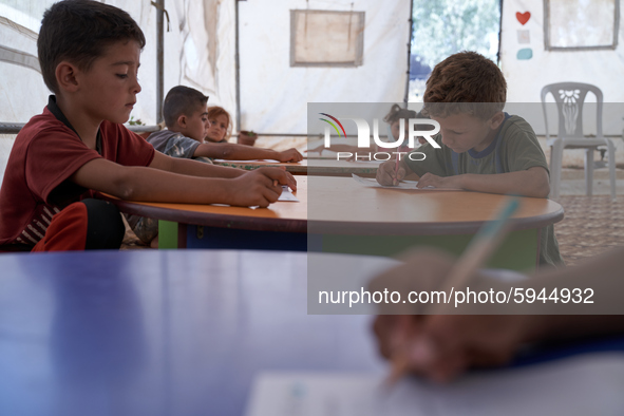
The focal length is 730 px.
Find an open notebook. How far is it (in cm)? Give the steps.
Pixel: (400, 186)
Endpoints: (353, 177), (459, 190)
Size in the image = sqrt((459 - 353)^2 + (190 - 177)^2) = 107 px
True size: about 24.4 cm
Depth = focal length * true size / size in the image = 730 * 24.4 / 107 = 166.5 cm
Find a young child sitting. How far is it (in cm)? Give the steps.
Pixel: (478, 140)
Endpoints: (434, 69), (556, 263)
Size in the image = sqrt((556 - 434)^2 + (263 - 69)^2) = 229 px
True size: about 53.1 cm
Depth = focal length * true size / size in the image = 730 * 53.1 / 229 = 169.3 cm
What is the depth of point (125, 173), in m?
1.34
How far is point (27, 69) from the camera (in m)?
2.25
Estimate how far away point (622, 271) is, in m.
0.83
